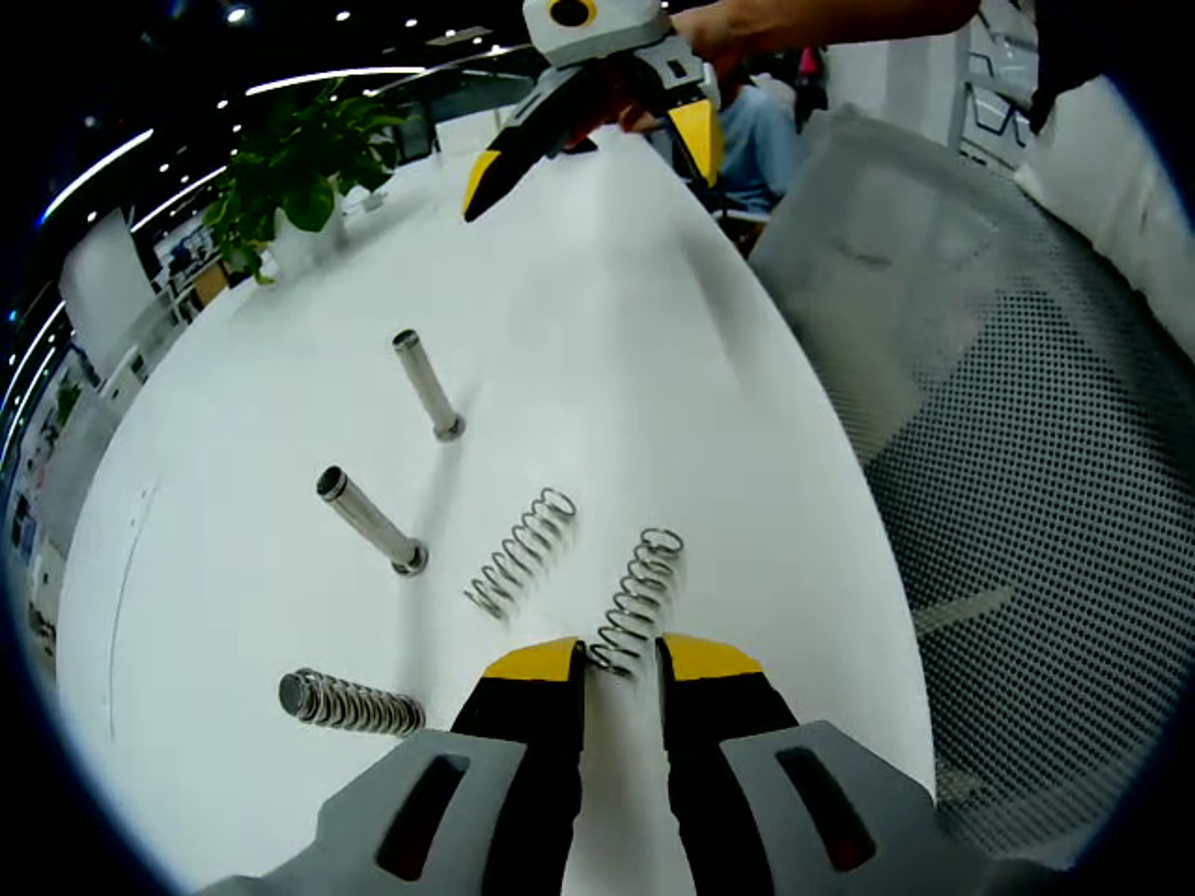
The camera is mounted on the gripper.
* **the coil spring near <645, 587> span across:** 1.6 cm
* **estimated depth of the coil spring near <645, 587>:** 13.5 cm
